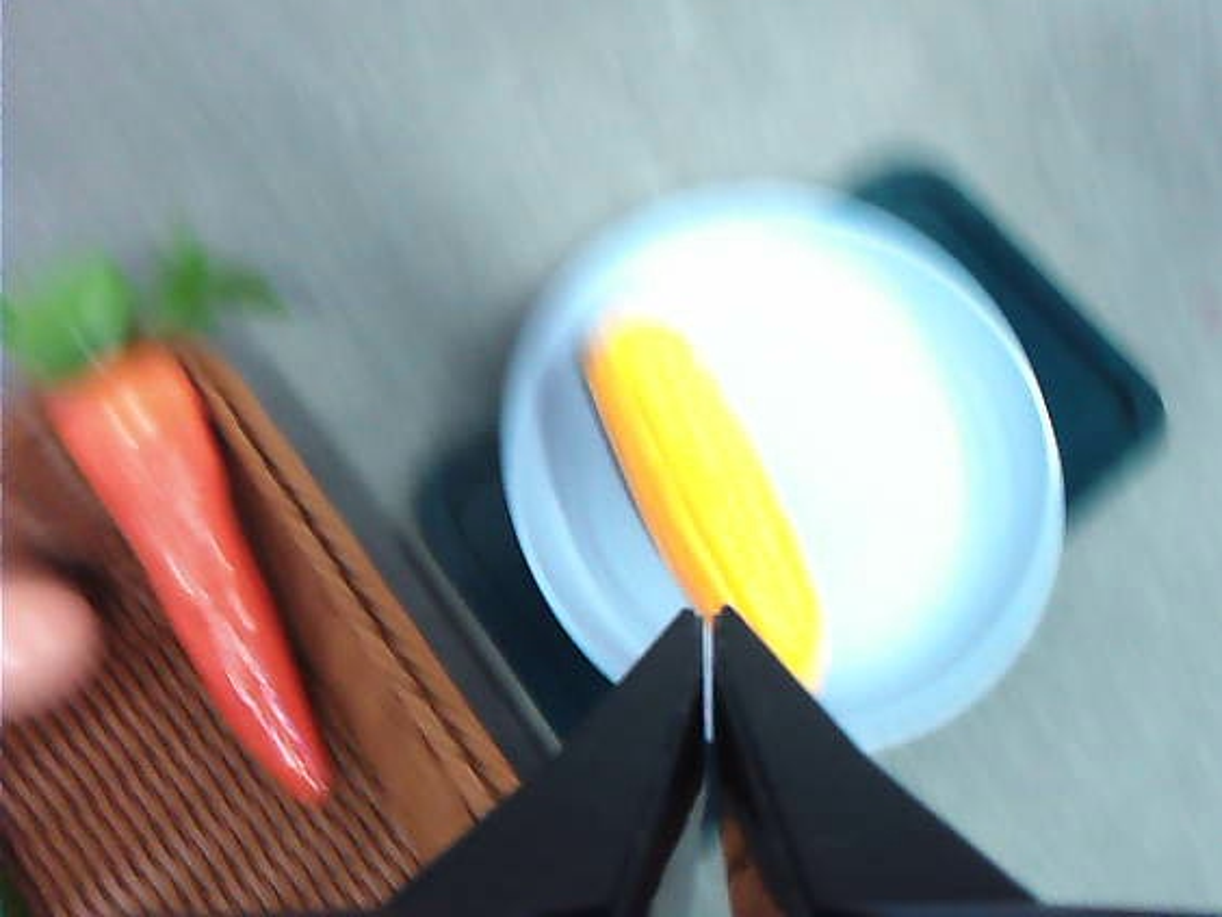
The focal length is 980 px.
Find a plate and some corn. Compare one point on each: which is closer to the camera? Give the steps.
Plate: pixel (932, 421), depth ≈ 40.2 cm
Corn: pixel (705, 495), depth ≈ 33.2 cm
Compare the depths: 33.2 < 40.2
Closer: corn
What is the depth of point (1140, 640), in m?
0.38
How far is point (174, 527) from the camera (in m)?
0.30
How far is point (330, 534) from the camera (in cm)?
30.5
